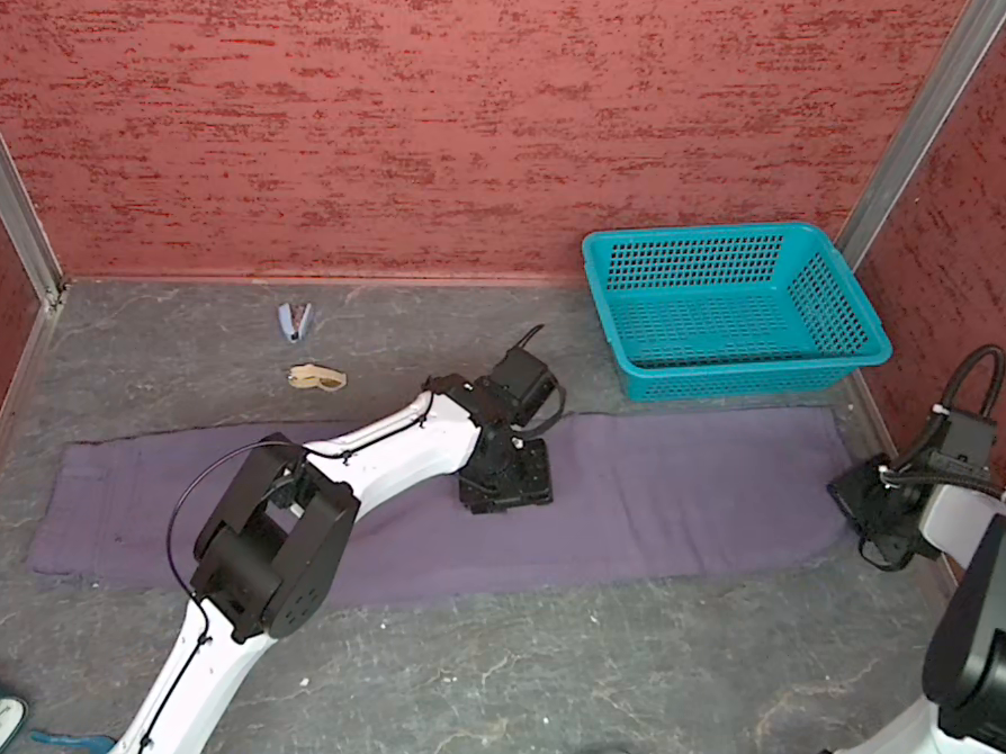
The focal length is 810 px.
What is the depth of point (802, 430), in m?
1.07
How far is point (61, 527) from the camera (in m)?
0.94
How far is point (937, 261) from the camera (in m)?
1.04
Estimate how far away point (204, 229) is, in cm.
119.4
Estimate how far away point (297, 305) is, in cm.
119.2
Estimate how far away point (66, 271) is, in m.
1.26
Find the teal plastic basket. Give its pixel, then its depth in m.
(731, 306), 1.214 m
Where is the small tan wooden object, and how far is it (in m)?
(307, 375), 1.104 m
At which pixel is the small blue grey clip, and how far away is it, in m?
(292, 317), 1.171 m
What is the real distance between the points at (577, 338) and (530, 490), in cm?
35.9
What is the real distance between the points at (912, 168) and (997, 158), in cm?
14.5
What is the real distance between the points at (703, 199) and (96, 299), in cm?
89.7
